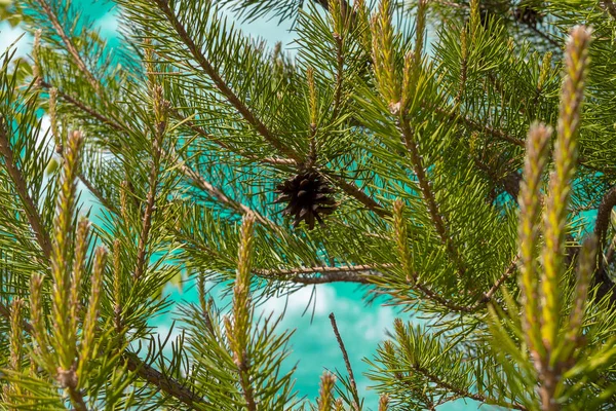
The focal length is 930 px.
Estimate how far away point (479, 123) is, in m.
0.756
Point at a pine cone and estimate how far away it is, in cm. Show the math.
Location: (306, 197)
Edge pixels: (278, 184), (333, 212)
Apparent size = √((333 − 278)² + (212 − 184)²) = 62 px
True size ≈ 4.6 cm
Depth = focal length × true size / apparent size = 930 × 4.6 / 62 = 69.0 cm
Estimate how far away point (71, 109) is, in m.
1.014
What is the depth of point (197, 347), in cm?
48.5
